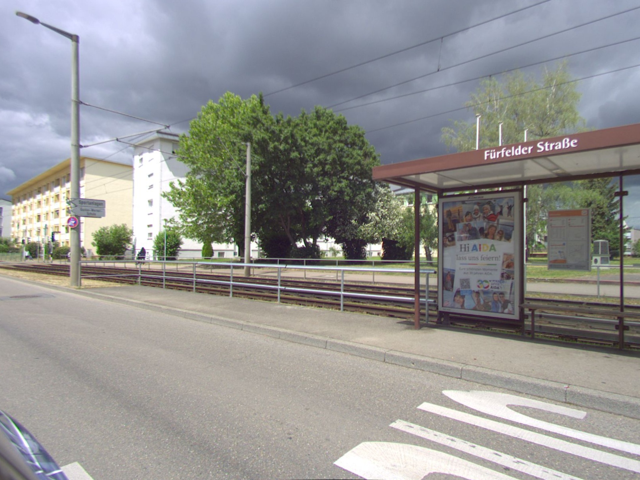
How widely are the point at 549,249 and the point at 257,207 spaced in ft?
82.4

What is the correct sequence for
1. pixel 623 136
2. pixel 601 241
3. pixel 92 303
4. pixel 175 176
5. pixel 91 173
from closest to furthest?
pixel 623 136 < pixel 601 241 < pixel 92 303 < pixel 175 176 < pixel 91 173

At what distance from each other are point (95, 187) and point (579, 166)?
214ft

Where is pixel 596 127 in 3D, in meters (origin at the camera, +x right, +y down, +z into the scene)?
(2.71, -1.07, 3.79)

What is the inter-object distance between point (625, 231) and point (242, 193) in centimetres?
2296

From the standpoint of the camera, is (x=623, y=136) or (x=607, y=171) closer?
(x=623, y=136)

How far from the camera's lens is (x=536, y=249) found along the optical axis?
568cm

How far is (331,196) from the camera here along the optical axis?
25.5 metres

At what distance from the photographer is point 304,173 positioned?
83.4 feet

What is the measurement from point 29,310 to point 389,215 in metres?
22.3

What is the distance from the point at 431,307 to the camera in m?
9.96

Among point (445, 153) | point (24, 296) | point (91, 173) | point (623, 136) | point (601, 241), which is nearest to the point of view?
point (623, 136)

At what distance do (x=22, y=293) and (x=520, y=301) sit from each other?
16039 mm

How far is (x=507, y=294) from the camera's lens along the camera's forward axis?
5.89 m

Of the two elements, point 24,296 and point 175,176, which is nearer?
point 24,296

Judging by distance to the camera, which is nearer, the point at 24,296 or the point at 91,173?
the point at 24,296

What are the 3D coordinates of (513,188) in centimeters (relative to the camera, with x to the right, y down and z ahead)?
(293, -75, 590)

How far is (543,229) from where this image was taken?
5618mm

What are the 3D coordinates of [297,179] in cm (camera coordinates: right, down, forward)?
(-139, -372, 2548)

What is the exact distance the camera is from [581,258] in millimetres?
5241

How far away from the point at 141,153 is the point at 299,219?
24793mm

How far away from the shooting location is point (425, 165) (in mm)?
5074

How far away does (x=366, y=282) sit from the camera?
1697 cm
